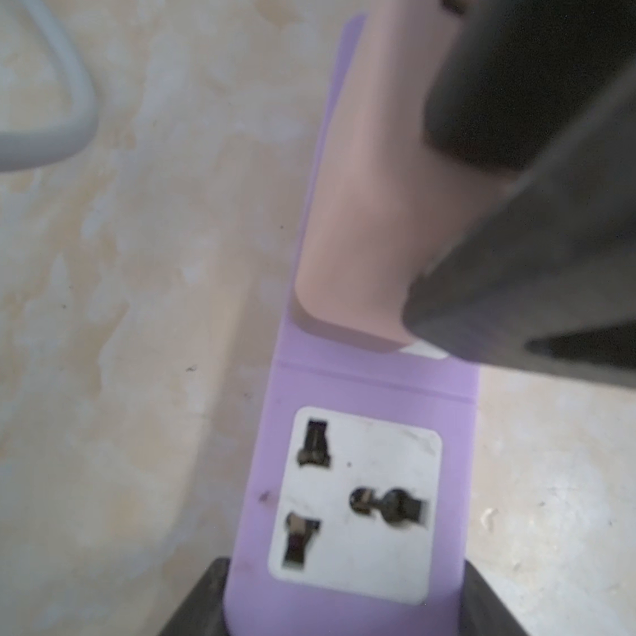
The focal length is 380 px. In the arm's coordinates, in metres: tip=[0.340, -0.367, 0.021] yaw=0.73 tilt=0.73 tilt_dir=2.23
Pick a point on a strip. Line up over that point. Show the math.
Strip: at (367, 381)
Spot straight below the gripper: (323, 554)
Error right in the image ~ 0.007 m
Error up in the image ~ 0.037 m
Image right, in the arm's axes = (cos(yaw), sin(yaw)) = (cos(0.73), sin(0.73)) = (0.745, 0.667)
Image up, in the arm's axes = (-sin(yaw), cos(yaw)) = (-0.667, 0.745)
Move = error right * image right + error up * image up = 0.007 * (0.745, 0.667) + 0.037 * (-0.667, 0.745) = (-0.019, 0.032) m
Goal = tip + move = (0.340, -0.367) + (-0.019, 0.032) = (0.321, -0.335) m
Length of the move = sqrt((-0.019)**2 + 0.032**2) = 0.037 m
Lined up to begin with (within 0.02 m)? 0.037 >= 0.02, so no
